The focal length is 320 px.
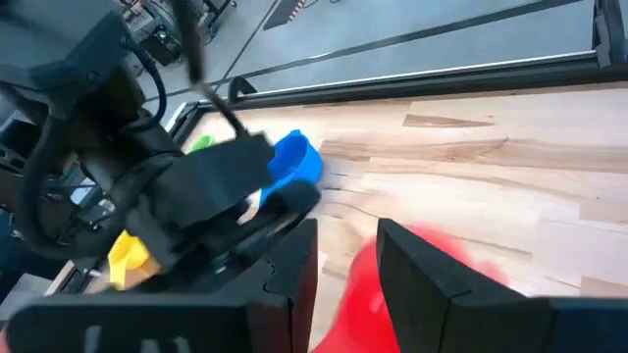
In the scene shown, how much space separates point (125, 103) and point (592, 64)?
15.12 inches

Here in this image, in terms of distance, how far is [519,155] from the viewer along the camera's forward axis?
29.5 centimetres

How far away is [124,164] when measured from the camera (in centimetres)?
19.2

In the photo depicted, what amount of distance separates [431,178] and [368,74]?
5.995 ft

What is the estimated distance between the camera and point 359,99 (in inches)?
18.60

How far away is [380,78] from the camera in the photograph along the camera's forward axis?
0.46 m

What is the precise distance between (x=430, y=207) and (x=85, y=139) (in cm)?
28.4

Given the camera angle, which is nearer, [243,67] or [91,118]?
[91,118]

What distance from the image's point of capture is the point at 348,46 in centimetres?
235.7

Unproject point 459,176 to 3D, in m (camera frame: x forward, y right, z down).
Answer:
(0.318, 0.142, -0.003)

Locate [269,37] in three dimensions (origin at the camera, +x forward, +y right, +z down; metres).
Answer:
(3.414, -0.525, -1.529)

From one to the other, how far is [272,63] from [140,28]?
10.176 feet

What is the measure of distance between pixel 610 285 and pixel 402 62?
1.92 meters

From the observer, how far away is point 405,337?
80 mm

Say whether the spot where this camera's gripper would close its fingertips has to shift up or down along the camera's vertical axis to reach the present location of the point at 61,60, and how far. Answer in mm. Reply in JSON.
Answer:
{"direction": "up", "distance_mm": 74}

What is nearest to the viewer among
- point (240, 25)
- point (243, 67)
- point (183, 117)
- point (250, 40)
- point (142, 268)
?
point (142, 268)

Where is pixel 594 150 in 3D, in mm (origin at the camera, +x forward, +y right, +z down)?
(263, 230, -24)

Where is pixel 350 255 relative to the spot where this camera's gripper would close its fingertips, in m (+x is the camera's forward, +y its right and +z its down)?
(0.230, 0.024, 0.062)

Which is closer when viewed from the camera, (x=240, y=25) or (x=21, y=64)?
(x=21, y=64)

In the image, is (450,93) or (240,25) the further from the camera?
(240,25)

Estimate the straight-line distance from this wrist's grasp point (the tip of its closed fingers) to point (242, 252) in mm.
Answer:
115

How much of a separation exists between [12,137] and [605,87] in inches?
18.41

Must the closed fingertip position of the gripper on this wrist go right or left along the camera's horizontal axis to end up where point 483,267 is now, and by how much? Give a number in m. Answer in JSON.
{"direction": "right", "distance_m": 0.126}

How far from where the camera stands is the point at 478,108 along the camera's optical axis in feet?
1.15

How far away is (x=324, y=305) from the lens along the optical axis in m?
0.32

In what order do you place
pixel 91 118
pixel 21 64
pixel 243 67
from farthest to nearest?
pixel 243 67
pixel 91 118
pixel 21 64

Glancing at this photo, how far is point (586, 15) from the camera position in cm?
140.5
